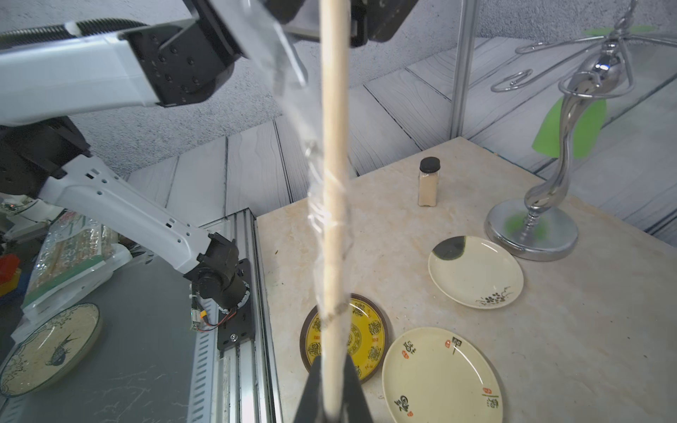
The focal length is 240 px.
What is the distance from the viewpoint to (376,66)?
0.614 meters

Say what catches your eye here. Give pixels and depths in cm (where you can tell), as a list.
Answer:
- spice jar (428, 183): 54.0 cm
- clear packaging (315, 205)
- chrome stand (531, 234): 44.7 cm

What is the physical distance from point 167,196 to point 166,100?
1.669ft

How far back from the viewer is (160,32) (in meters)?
0.196

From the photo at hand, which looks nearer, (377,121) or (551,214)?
(551,214)

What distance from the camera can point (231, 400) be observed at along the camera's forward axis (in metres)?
0.378

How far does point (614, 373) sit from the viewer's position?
307mm

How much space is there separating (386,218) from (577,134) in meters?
0.351

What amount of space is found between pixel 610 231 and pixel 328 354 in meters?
0.640

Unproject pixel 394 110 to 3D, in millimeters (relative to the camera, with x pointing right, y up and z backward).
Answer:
(177, 314, -696)

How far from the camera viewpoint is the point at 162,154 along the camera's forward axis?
0.573 m

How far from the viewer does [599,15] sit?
1.389 ft

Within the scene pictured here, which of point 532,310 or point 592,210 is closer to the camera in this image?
point 532,310

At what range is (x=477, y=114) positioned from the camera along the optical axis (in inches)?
27.53

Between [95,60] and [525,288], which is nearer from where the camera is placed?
[95,60]

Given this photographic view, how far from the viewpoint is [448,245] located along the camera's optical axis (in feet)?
1.564

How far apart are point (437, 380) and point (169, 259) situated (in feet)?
1.438

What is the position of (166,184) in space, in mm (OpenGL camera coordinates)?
(-435, 98, -615)
